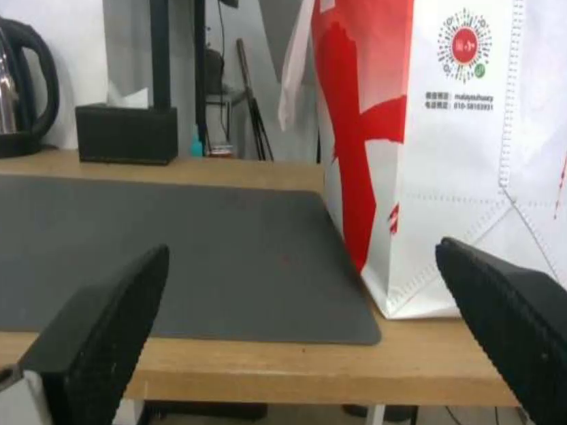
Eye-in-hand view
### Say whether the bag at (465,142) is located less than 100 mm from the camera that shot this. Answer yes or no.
no

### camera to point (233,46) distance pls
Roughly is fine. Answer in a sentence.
Point (233,46) sits about 2774 mm away.

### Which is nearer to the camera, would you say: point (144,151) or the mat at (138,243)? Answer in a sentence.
The mat at (138,243) is closer to the camera.

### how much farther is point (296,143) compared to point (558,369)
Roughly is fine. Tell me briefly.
Around 2942 mm, I think.

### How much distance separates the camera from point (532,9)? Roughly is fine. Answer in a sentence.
The camera is 271 mm from point (532,9).

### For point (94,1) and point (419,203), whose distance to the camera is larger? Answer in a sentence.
Point (94,1) is the farther one.

